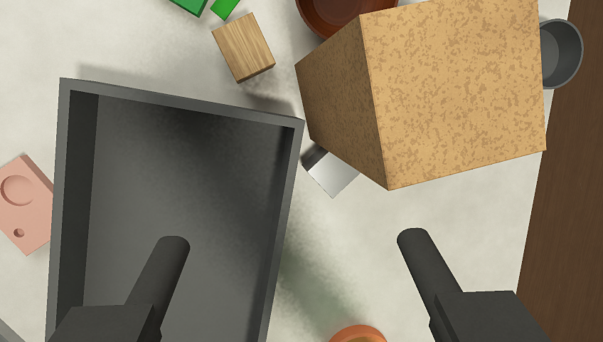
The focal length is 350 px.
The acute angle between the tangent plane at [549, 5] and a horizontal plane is 0°.
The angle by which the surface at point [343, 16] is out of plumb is 89°.
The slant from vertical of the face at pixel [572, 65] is 3°.
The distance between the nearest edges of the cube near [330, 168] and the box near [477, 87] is 0.6 centimetres.
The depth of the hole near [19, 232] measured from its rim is 0.6 centimetres.
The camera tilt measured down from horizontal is 76°.
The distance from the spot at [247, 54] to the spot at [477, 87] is 22.0 centimetres.
